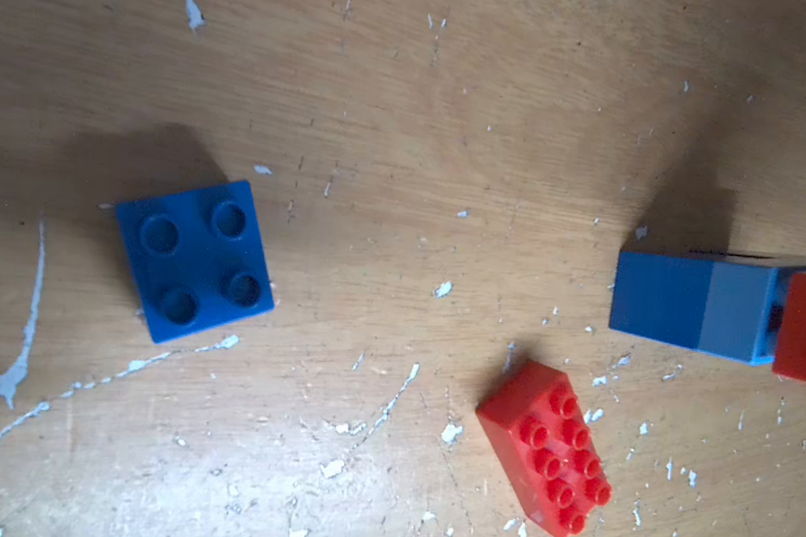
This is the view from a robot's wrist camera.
Q: How wide is the dark blue brick at pixel (192, 261), for grasping purposes? Answer in a sentence.
A: It measures about 31 mm.
Q: how far the longer red lego brick at pixel (543, 450) from the dark blue brick at pixel (192, 261)
Tell me briefly.
A: Estimated: 148 mm.
Q: which one is more distant the dark blue brick at pixel (192, 261) or the longer red lego brick at pixel (543, 450)
Tell me briefly.
A: The longer red lego brick.
